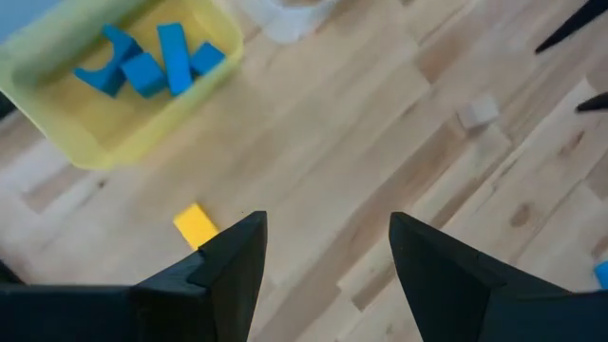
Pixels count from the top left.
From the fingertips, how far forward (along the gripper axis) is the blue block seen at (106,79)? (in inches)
Approximately 8.3 inches.
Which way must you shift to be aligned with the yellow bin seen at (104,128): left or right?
Left, as far as I can tell.
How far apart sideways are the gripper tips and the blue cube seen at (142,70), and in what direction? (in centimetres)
17.0 centimetres to the left, more or less.
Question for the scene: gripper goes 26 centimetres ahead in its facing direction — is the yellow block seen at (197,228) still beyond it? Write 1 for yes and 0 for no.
0
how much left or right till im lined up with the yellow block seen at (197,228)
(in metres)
0.122 metres to the left, more or less.
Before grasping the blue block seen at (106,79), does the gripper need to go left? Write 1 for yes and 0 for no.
1
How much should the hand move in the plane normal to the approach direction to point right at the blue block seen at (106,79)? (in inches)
You'd move 8.0 inches to the left and 1.6 inches up.
